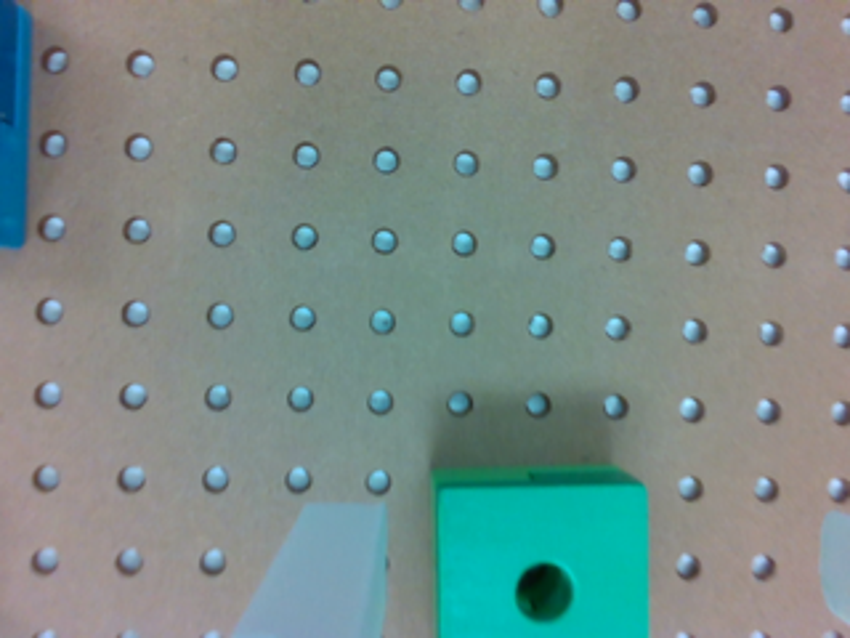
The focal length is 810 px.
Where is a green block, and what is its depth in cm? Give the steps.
Position in the image: (540, 551)
Endpoints: (436, 552), (646, 552)
Span in pixels = 646 - 436 = 210 px
Real span ≈ 6.0 cm
Depth = focal length · real span / span in pixels = 810 · 6.0 / 210 = 23.1 cm
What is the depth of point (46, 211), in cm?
25.1
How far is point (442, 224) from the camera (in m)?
0.260
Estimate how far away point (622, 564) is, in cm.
23.4
